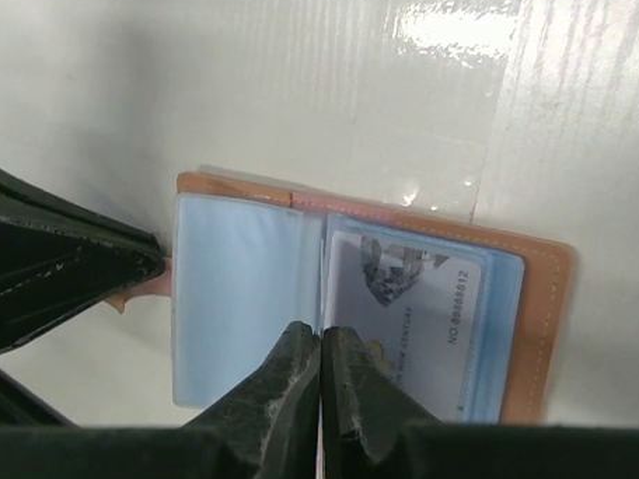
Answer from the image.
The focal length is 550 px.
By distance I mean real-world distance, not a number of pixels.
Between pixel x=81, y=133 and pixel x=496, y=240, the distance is 20.8 centimeters.
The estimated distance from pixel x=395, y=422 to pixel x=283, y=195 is 14.4 centimeters.
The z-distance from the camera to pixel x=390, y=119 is 18.5 centimeters.
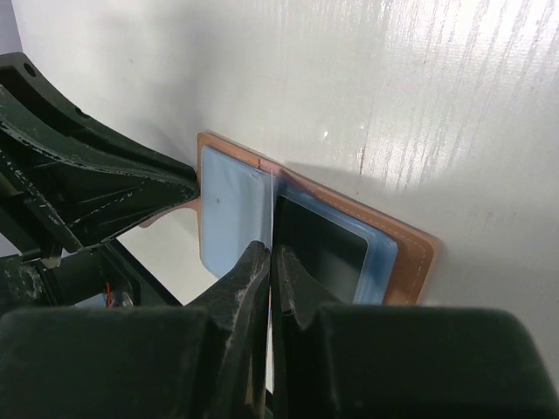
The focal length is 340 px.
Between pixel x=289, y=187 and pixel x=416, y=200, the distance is 6.3 centimeters.
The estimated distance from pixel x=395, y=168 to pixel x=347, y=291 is 6.3 centimeters.
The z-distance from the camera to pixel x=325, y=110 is 15.2 centimeters.
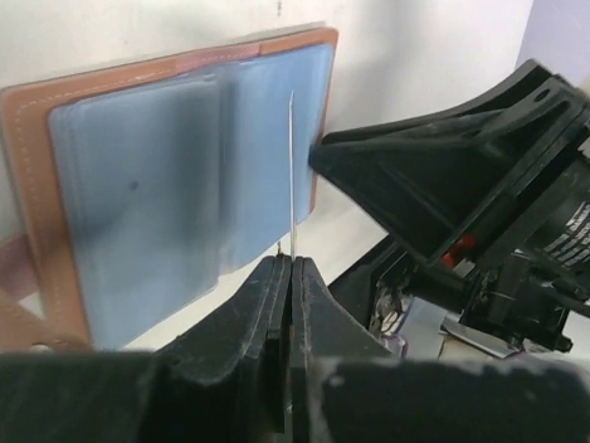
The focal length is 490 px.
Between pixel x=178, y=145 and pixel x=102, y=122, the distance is 3.2 centimeters.
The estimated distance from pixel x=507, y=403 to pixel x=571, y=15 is 71.8 centimeters.
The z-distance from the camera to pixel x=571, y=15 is 60.1 centimeters.
